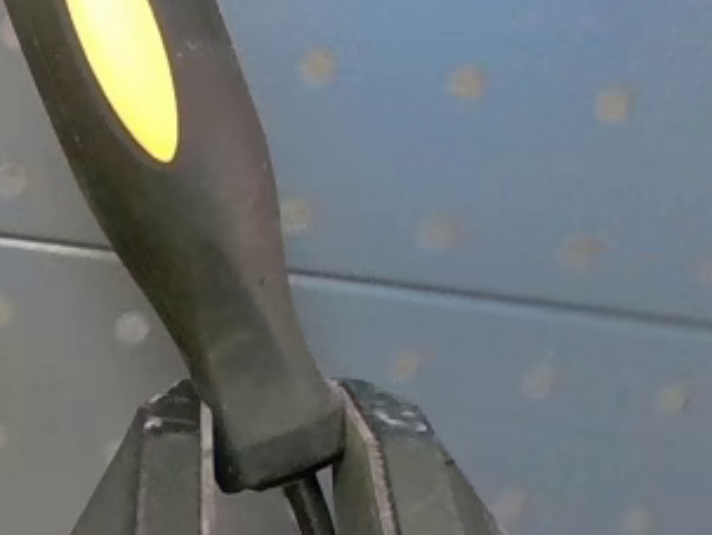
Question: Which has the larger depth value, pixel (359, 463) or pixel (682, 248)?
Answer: Looking at pixel (359, 463) and pixel (682, 248), the one further back is pixel (682, 248).

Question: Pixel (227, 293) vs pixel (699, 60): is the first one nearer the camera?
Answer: Yes.

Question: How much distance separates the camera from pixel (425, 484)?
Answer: The camera is separated from pixel (425, 484) by 3.9 inches.

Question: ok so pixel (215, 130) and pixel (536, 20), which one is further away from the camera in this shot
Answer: Out of pixel (215, 130) and pixel (536, 20), the one further from the camera is pixel (536, 20).

